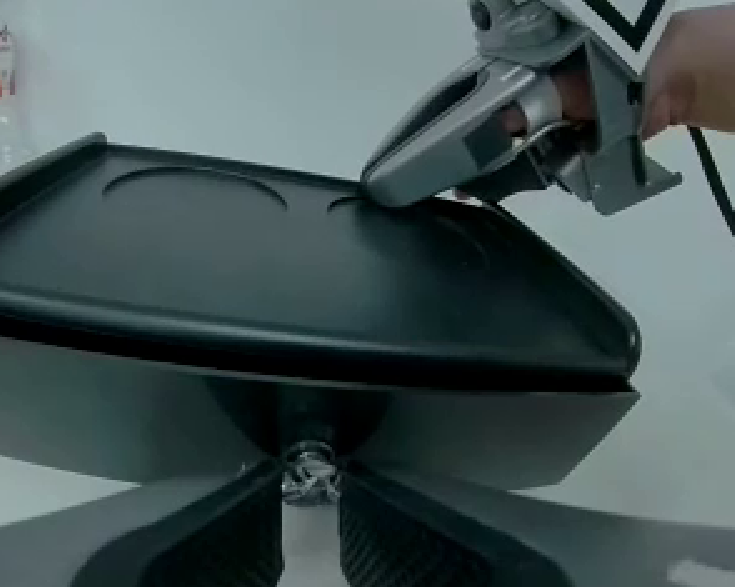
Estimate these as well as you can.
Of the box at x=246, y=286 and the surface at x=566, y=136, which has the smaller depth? The box at x=246, y=286
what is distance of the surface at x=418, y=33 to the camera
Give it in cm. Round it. 33 centimetres
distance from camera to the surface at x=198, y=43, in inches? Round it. 11 inches
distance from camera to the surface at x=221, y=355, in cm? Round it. 10 centimetres
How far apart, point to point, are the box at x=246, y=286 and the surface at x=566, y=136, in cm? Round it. 20 centimetres
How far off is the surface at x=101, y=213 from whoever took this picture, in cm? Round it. 12 centimetres
